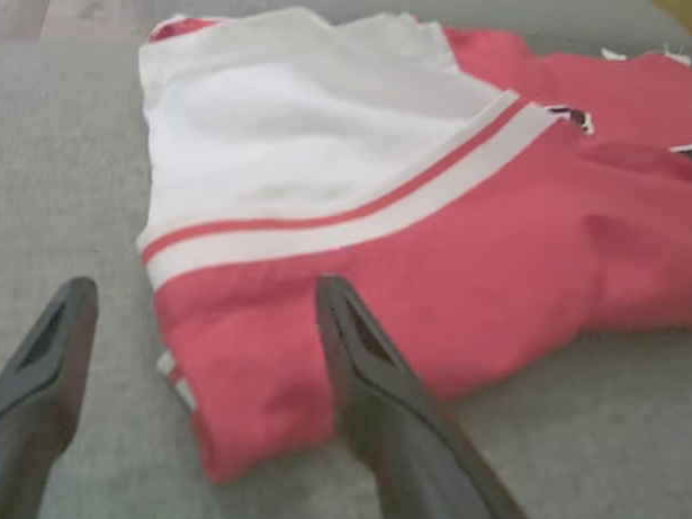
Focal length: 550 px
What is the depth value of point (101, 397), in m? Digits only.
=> 0.115
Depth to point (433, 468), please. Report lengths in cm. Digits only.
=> 7.0
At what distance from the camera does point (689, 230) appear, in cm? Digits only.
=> 17.5
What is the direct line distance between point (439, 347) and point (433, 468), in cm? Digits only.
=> 6.2
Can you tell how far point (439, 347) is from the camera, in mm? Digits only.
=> 131
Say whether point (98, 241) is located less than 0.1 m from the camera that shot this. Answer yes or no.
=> no
